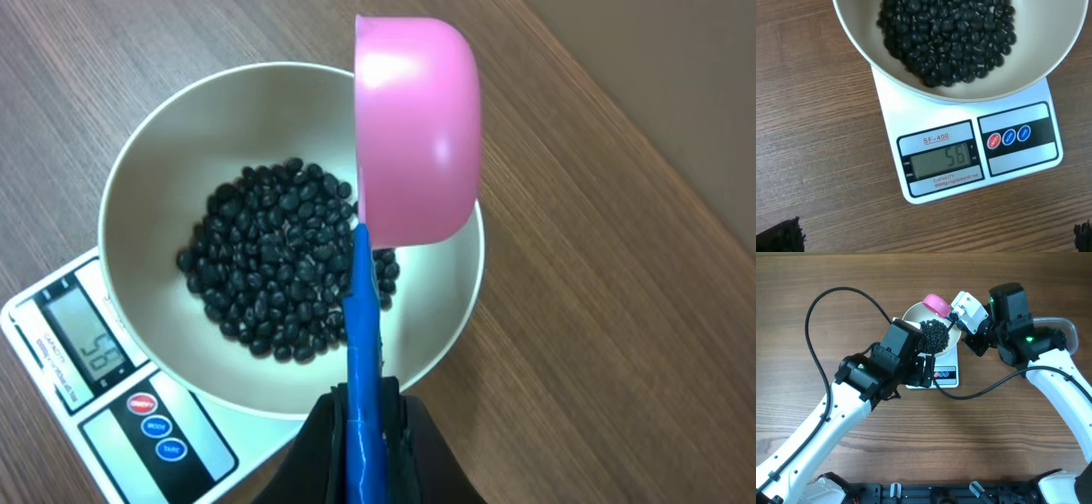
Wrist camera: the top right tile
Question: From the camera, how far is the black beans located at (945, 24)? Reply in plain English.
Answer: Estimated at 24.1 cm.

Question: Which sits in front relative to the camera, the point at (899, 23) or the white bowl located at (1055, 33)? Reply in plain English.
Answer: The white bowl located at (1055, 33) is closer.

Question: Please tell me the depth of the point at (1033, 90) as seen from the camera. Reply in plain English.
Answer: 26.2 cm from the camera.

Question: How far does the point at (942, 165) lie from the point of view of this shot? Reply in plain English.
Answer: Estimated at 25.9 cm.

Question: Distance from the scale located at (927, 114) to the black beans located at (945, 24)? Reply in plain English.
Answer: I'd say 7.6 cm.

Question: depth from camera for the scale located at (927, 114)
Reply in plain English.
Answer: It's 25.8 cm away.

